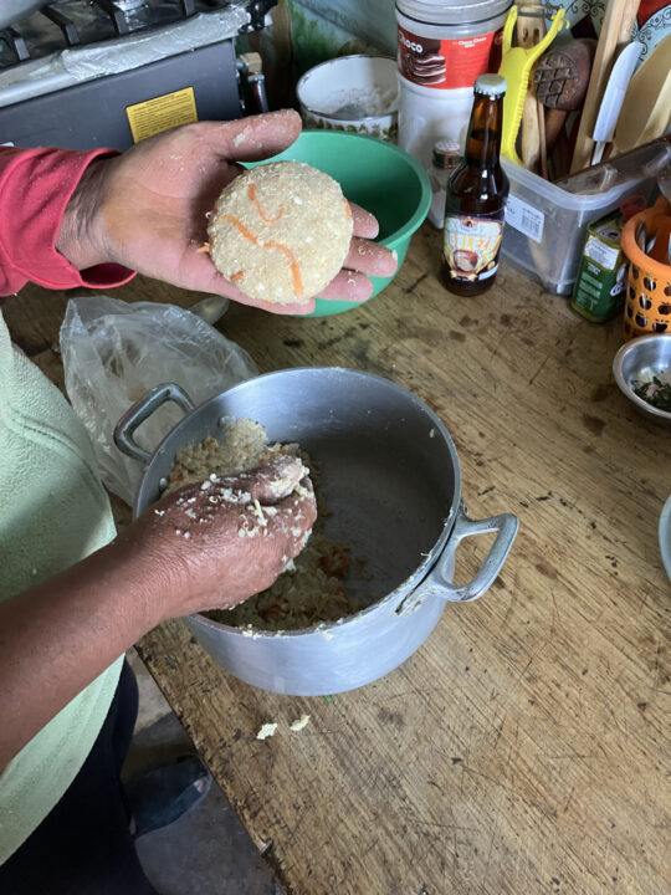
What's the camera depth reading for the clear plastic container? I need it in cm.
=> ~78.8 centimetres
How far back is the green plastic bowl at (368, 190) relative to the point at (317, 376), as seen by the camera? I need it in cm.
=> ~21.7 centimetres
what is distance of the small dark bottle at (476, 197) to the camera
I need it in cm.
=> ~78.1 centimetres
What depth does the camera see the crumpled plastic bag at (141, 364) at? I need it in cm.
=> ~77.0 centimetres
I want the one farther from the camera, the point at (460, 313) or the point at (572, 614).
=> the point at (460, 313)
